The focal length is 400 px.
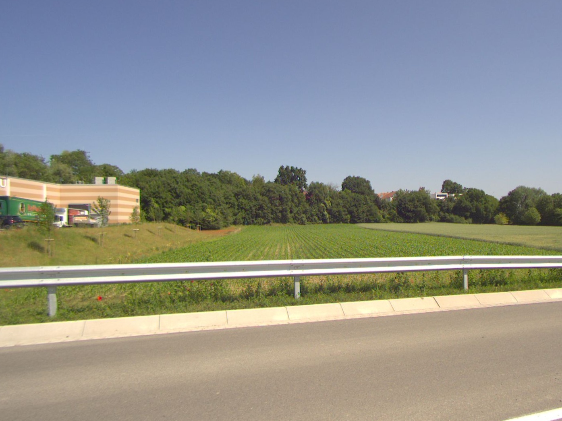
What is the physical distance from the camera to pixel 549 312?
636 centimetres

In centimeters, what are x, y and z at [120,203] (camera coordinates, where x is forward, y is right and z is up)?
(7091, -2726, 106)

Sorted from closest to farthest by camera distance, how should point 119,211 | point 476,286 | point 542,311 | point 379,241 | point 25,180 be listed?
point 542,311 → point 476,286 → point 379,241 → point 25,180 → point 119,211

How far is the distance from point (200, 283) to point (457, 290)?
18.0 ft

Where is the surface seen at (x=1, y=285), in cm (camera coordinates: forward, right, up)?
(628, -411, -108)

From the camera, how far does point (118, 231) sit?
55.4 meters

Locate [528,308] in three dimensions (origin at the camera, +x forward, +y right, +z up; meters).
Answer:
(6.78, 4.50, -1.70)

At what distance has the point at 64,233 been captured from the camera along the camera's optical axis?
42.4 meters

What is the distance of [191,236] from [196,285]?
233 ft

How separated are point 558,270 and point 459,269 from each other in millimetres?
3837

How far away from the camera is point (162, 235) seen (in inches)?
2566

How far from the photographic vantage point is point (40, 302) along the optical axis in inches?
849

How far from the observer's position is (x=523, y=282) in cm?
899

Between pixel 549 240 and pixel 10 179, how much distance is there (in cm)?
7460

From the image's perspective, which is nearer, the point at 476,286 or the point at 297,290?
the point at 297,290

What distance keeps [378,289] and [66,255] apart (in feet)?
117

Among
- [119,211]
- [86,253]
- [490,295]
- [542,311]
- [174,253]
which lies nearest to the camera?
[542,311]

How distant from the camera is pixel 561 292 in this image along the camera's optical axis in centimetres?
844

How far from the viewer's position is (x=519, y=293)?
26.6 feet

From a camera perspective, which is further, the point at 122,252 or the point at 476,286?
the point at 122,252

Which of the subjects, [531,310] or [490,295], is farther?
[490,295]

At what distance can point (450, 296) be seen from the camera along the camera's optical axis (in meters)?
7.58

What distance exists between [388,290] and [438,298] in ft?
3.30
